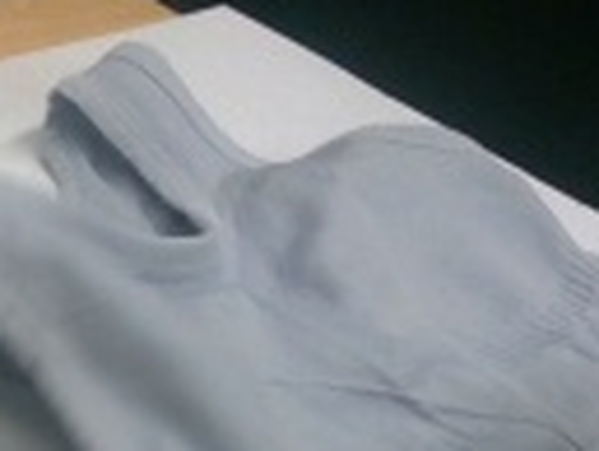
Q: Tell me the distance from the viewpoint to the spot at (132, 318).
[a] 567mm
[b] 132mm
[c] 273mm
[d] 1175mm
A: [c] 273mm
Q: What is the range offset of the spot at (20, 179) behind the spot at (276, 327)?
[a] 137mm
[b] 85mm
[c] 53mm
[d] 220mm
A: [b] 85mm
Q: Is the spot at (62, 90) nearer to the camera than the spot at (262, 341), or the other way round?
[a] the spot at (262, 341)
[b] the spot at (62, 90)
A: [a] the spot at (262, 341)
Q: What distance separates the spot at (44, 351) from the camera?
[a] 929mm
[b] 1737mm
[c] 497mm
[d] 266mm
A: [d] 266mm
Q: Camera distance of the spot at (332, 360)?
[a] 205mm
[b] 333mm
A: [b] 333mm
